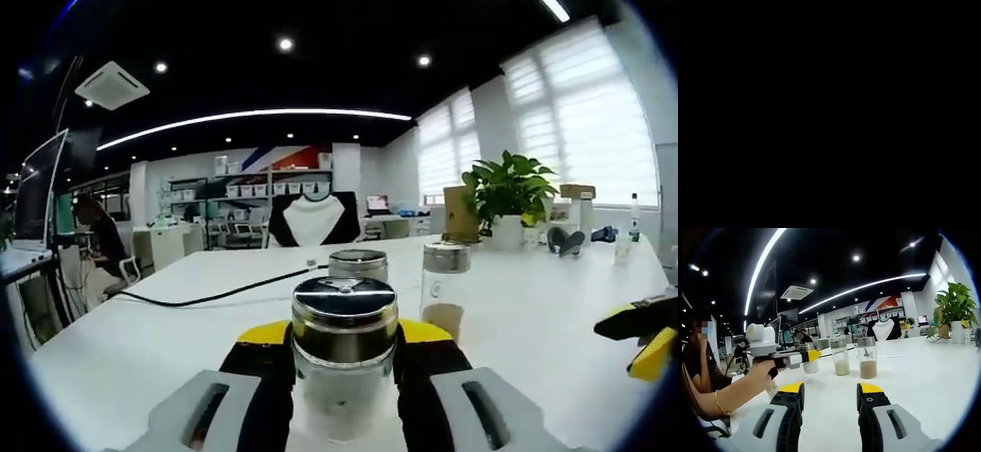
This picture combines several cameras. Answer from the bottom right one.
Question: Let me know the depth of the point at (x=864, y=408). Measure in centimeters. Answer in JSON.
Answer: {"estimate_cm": 6.0}

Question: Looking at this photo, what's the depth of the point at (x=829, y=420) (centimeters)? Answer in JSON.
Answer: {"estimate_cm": 12.8}

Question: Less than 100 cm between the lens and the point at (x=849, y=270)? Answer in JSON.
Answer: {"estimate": false}

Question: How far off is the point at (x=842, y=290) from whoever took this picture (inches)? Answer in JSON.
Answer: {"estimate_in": 161.3}

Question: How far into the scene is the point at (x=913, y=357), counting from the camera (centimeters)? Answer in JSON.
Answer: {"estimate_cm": 30.9}

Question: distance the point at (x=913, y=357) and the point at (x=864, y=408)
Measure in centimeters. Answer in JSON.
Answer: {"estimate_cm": 41.4}

